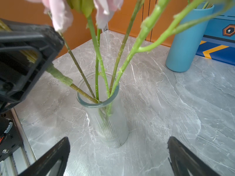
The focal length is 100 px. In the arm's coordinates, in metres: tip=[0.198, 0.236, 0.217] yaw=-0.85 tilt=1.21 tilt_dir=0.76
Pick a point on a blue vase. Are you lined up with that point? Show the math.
Blue vase: at (184, 42)
Going straight down, the gripper lands at: (126, 166)
Error right in the image ≈ 0.226 m
Error up in the image ≈ 0.309 m
Image right, in the arm's axes = (cos(yaw), sin(yaw)) = (cos(-0.85), sin(-0.85)) = (0.660, -0.751)
Image up, in the arm's axes = (-sin(yaw), cos(yaw)) = (0.751, 0.660)
Move = error right × image right + error up × image up = 0.226 × (0.660, -0.751) + 0.309 × (0.751, 0.660) = (0.381, 0.034) m
New position = tip + move = (0.198, 0.236) + (0.381, 0.034) = (0.579, 0.270) m
Length of the move = √(0.381² + 0.034²) = 0.383 m
Lined up (within 0.02 m)? 0.383 ≥ 0.02, so no
